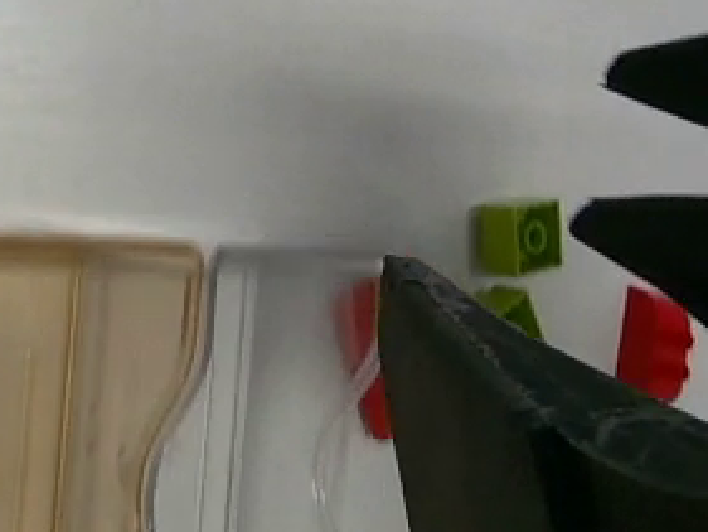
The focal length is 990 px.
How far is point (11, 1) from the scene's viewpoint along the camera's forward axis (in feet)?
1.008

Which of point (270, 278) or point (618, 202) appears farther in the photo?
point (270, 278)

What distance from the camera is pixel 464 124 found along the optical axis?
45.6 cm

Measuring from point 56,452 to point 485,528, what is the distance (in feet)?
0.862

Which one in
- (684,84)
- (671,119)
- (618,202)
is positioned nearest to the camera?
(618,202)

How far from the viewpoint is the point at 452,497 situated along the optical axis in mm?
113

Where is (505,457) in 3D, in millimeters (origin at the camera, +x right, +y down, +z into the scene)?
(13, 17, 95)

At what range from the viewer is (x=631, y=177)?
1.778 feet

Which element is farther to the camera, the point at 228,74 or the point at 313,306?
the point at 313,306

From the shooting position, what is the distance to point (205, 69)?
1.184ft

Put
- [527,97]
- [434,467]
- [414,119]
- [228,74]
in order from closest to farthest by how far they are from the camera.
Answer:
[434,467], [228,74], [414,119], [527,97]

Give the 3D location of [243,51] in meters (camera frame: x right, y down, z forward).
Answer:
(-0.042, -0.082, 0.371)

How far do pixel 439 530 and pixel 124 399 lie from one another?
226 millimetres

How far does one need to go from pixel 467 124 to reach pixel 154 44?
165mm

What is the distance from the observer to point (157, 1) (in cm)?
34.4

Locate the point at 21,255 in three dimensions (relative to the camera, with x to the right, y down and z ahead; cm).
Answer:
(-11.1, -0.3, 32.0)

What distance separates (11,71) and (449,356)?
0.244m

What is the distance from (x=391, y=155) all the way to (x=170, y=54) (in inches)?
4.59

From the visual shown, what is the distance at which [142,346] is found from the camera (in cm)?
31.9

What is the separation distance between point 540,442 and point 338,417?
0.340 metres

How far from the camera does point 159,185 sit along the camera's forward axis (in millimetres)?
353

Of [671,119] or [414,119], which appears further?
[671,119]

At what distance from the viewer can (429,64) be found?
43.8 cm
